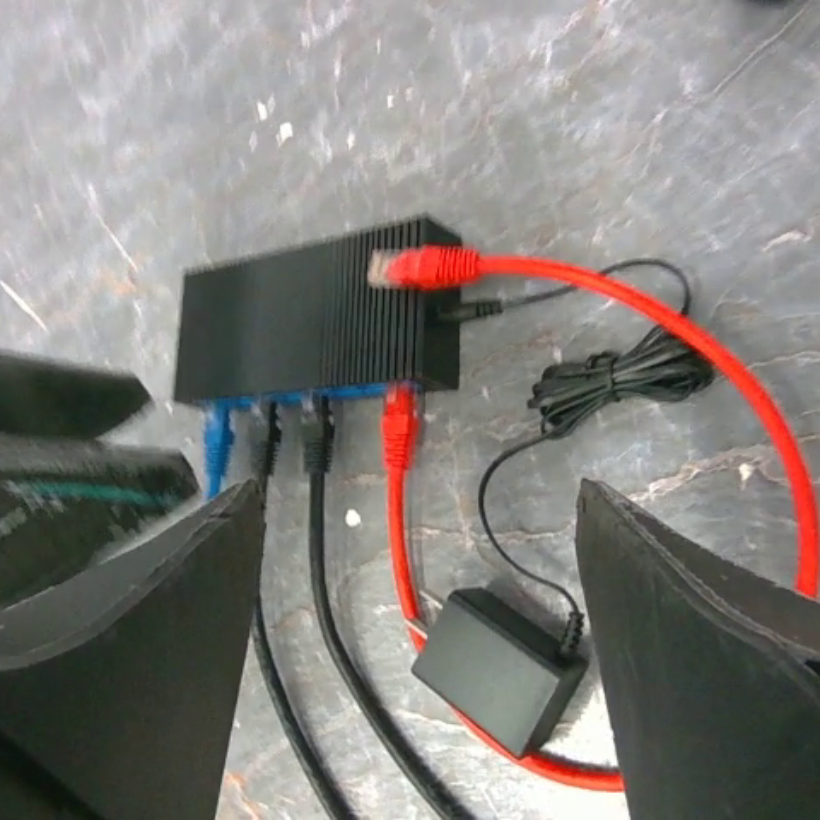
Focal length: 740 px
Question: Holding the black ribbed switch box located at (x=291, y=328) in place, does the gripper have to shift left to align with it horizontally? Write 1 for yes and 0 for no.
Answer: 1

Question: right or left: where does the red plug located at (x=426, y=269) have to go to get to the black ribbed switch box located at (x=291, y=328)?
Answer: left

